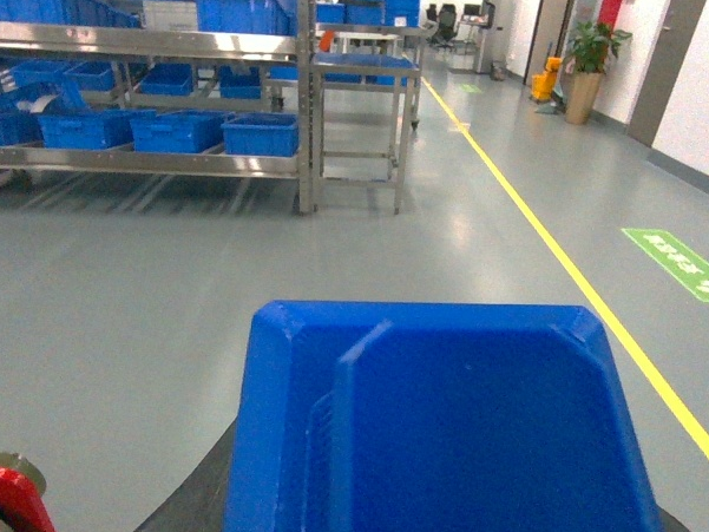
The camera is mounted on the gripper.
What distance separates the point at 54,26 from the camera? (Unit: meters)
2.124 m

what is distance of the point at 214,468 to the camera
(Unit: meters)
0.067 m

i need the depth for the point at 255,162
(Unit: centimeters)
245.1 cm

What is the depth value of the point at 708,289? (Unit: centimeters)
220.5 cm

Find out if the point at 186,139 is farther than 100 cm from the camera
Yes

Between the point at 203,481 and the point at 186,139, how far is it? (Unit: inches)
102.7 in

